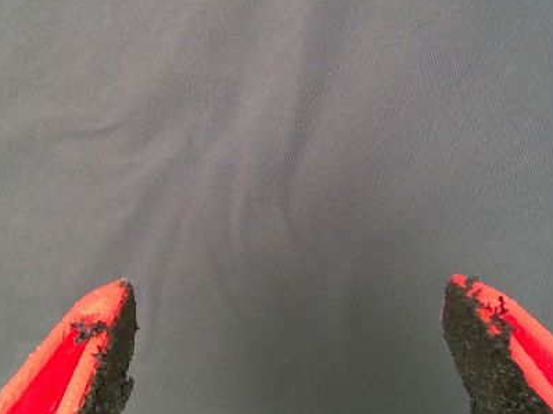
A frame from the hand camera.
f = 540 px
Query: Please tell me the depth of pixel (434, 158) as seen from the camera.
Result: I'd estimate 20.9cm.
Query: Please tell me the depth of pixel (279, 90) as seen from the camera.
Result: I'd estimate 19.7cm.
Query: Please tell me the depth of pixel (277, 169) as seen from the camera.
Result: I'd estimate 20.4cm.
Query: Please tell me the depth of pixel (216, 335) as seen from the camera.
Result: I'd estimate 21.7cm.
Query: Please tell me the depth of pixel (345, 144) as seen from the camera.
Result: I'd estimate 20.4cm.
